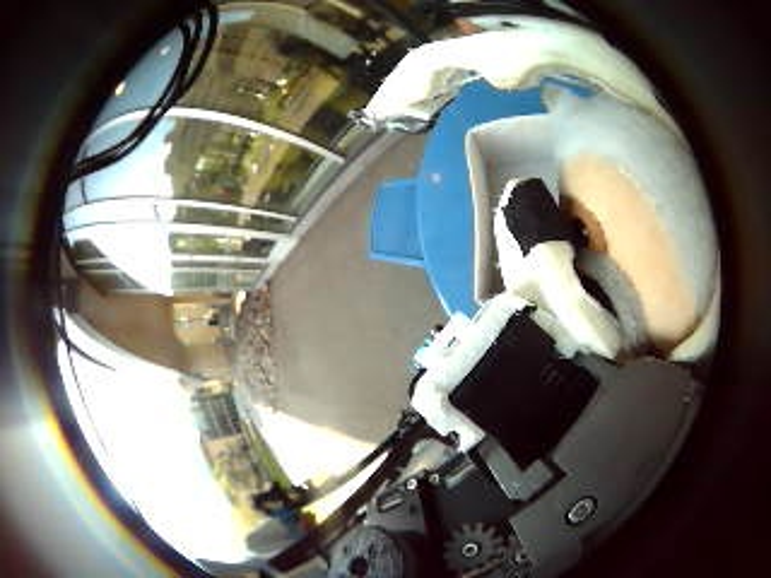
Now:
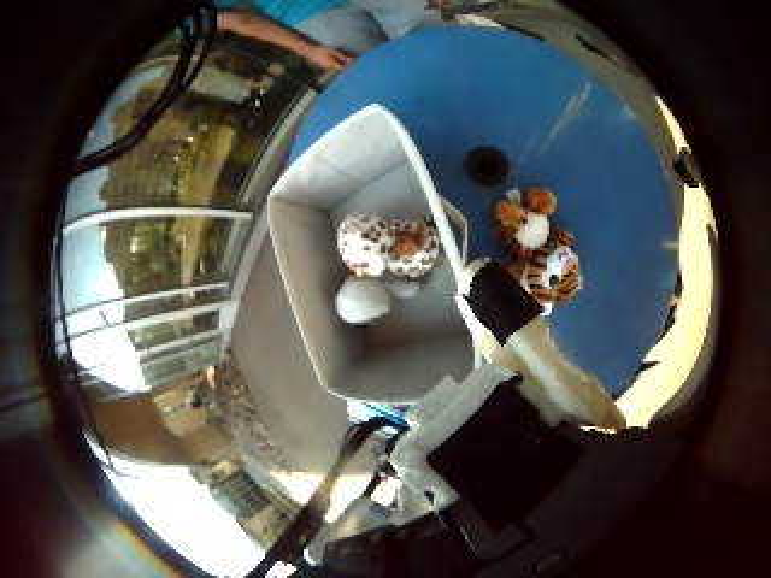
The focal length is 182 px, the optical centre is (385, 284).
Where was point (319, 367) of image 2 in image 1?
[479, 278]
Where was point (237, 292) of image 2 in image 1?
[301, 229]
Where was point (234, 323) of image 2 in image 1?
[285, 259]
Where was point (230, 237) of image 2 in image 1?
[314, 174]
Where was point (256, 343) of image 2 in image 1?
[302, 282]
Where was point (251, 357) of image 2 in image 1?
[291, 294]
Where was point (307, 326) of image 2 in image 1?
[480, 239]
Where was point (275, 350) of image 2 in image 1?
[320, 293]
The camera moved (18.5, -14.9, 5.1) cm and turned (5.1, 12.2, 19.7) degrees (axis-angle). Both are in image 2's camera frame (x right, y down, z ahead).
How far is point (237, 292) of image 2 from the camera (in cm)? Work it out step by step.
Match in image 1: (301, 229)
Lens distortion: too large to triangulate
Depth ≈ 204.3 cm
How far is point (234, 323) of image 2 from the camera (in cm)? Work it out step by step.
Match in image 1: (285, 259)
Lens distortion: too large to triangulate
Depth ≈ 254.5 cm
